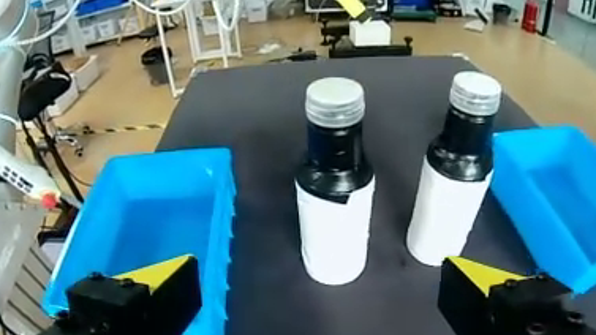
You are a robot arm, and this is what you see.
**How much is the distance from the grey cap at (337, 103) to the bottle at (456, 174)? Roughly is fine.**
12cm.

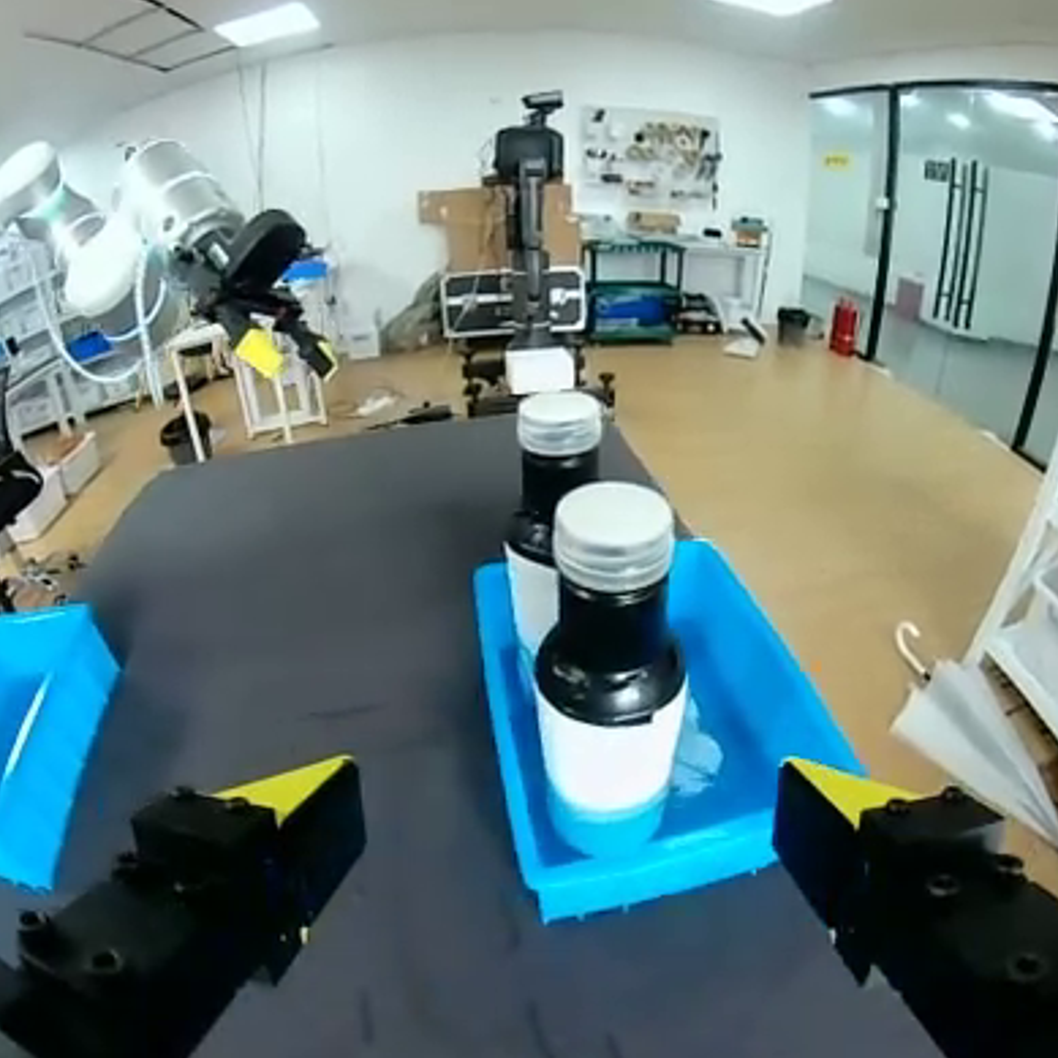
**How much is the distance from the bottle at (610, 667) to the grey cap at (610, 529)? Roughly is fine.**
5cm.

